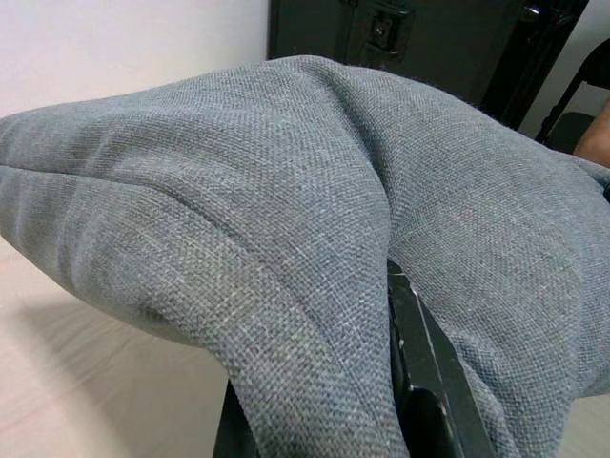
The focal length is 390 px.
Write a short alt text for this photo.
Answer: A close-up from a gripper camera shows bunched woven cloth above a pale surface, with a dark object behind it.
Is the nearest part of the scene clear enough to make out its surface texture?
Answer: Yes, the weave can be made out, though the image is a little soft and grainy.
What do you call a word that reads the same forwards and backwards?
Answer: A palindrome
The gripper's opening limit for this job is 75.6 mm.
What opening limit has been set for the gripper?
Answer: The gripper's opening limit is 75.6 mm.
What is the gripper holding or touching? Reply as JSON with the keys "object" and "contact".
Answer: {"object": "grey-blue cloth", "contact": true}
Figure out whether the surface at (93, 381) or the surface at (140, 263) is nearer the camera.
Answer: the surface at (140, 263)
